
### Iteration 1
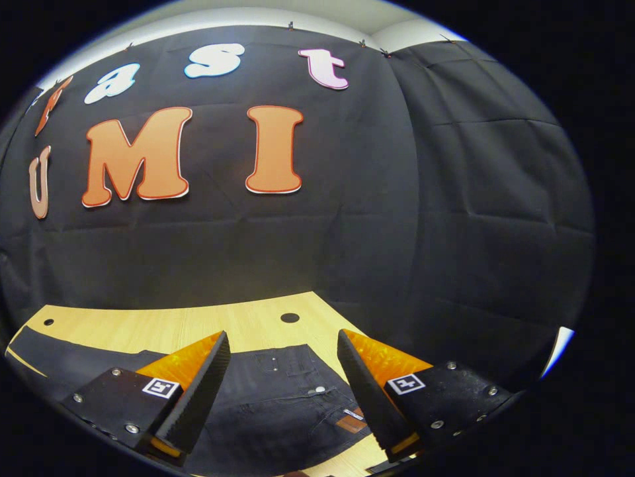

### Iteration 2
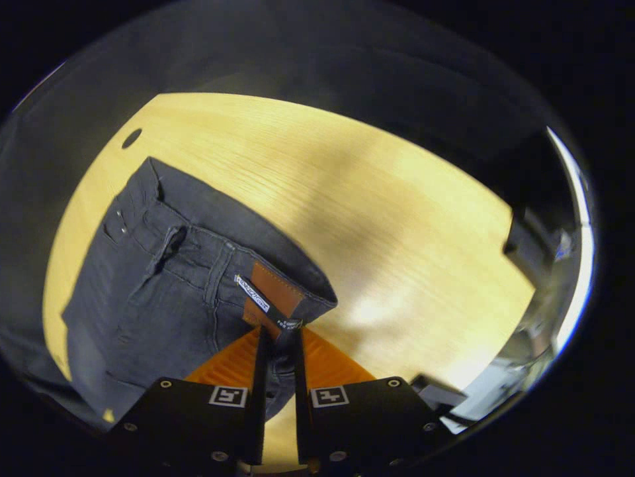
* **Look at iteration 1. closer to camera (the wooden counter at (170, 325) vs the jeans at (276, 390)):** The jeans.

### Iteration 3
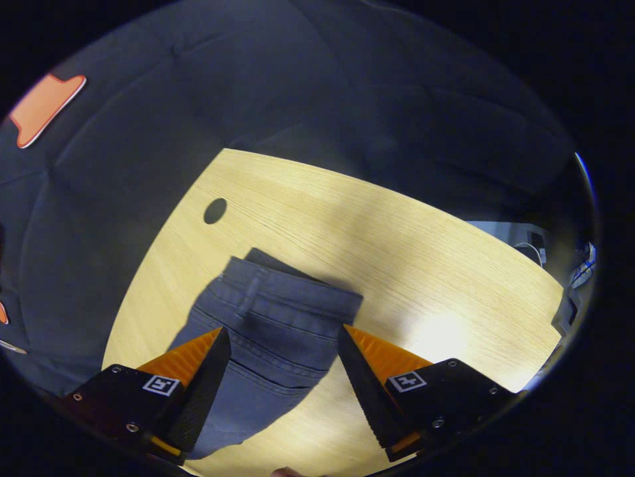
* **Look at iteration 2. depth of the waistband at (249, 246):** 6 inches.
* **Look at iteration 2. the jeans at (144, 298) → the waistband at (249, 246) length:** 4 inches.

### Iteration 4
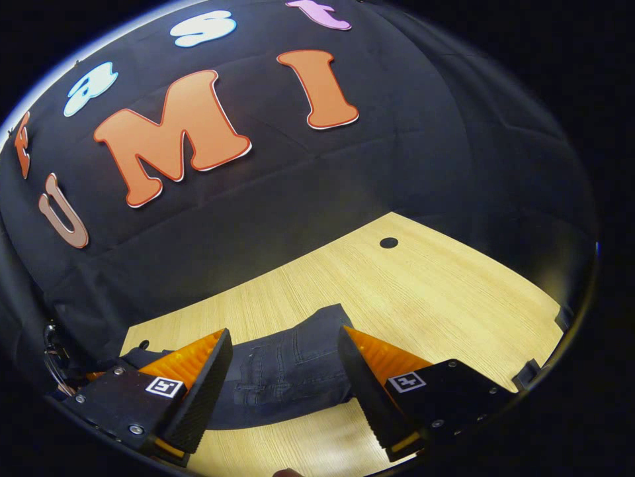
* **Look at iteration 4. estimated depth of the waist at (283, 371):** 12 inches.
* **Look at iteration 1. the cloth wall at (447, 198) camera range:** 22 inches.
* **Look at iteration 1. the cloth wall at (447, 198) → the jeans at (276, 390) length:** 28 inches.
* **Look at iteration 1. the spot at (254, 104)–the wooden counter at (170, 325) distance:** 28 inches.
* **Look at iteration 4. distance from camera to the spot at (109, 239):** 15 inches.
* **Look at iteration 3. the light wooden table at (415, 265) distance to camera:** 8 inches.
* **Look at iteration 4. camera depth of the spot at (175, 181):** 15 inches.
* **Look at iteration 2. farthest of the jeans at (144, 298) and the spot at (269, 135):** The spot at (269, 135).
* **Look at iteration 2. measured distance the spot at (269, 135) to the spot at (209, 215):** 5 inches.
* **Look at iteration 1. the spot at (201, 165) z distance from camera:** 17 inches.
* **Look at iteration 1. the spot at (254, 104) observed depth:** 18 inches.
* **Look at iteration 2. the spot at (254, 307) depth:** 5 inches.
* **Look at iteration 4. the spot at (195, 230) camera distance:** 19 inches.
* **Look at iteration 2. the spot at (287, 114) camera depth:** 8 inches.
